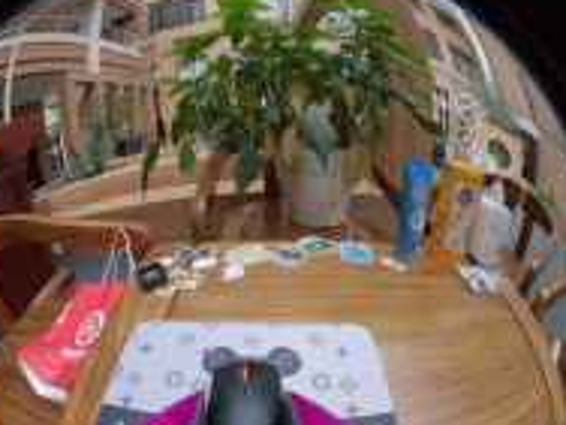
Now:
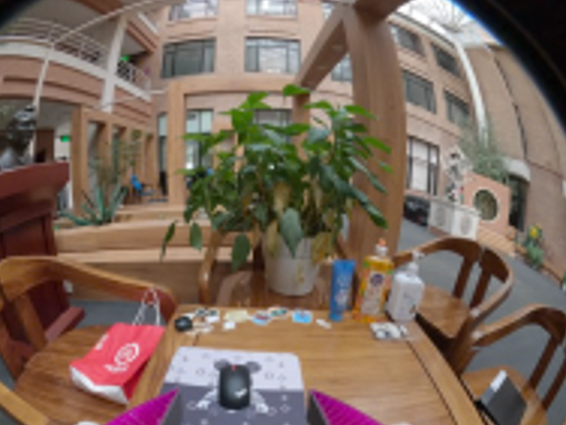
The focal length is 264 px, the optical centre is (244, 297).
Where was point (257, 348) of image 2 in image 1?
[289, 315]
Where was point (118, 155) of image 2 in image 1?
[111, 110]
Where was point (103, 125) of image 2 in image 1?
[92, 84]
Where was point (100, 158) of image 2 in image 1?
[92, 116]
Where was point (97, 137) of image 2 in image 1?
[87, 97]
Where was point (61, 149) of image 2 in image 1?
[52, 117]
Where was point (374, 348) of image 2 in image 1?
[472, 307]
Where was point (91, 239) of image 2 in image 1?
[80, 193]
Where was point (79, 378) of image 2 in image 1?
[27, 374]
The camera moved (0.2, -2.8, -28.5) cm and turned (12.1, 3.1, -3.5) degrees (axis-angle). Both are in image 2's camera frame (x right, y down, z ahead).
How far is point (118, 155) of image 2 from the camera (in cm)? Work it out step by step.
Match in image 1: (111, 110)
Lens distortion: too large to triangulate
Depth ≈ 478.5 cm
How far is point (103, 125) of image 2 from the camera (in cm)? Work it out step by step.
Match in image 1: (92, 84)
Lens distortion: too large to triangulate
Depth ≈ 431.9 cm
